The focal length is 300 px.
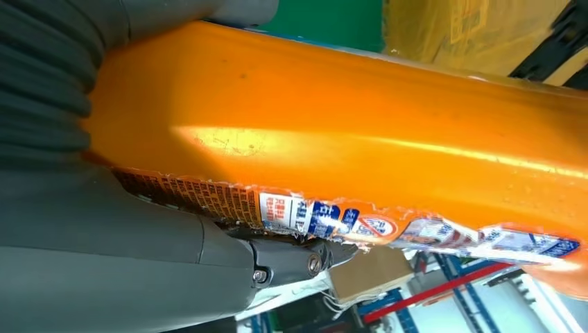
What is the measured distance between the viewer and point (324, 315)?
1815mm

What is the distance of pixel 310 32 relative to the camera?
0.755 ft

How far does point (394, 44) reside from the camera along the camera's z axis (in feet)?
0.855

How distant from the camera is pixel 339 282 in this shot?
2.464ft

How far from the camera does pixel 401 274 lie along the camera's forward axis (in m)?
0.734

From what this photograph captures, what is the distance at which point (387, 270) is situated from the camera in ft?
2.436

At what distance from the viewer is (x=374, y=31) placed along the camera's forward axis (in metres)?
0.250
